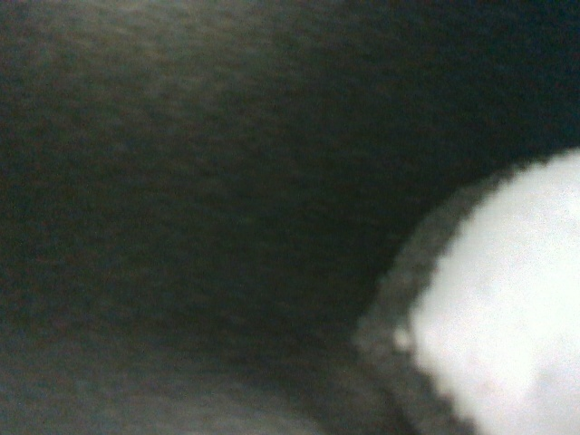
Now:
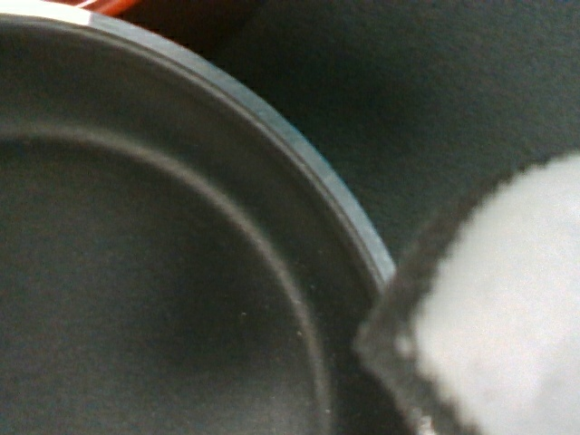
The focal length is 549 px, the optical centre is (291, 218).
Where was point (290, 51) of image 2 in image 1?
out of view
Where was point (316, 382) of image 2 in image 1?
out of view
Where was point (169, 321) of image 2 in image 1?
out of view
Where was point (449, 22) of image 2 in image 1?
out of view
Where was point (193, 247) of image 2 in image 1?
out of view
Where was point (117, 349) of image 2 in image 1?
out of view
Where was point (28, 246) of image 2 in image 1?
out of view
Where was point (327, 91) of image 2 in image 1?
out of view
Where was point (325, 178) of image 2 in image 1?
out of view
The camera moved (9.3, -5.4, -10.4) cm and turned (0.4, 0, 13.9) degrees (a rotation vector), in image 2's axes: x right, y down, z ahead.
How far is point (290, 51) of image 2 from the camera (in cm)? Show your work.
In image 1: out of view, so can't triangulate
Estimated depth ≈ 17.1 cm
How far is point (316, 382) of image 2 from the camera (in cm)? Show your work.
In image 1: out of view, so can't triangulate
Estimated depth ≈ 16.5 cm
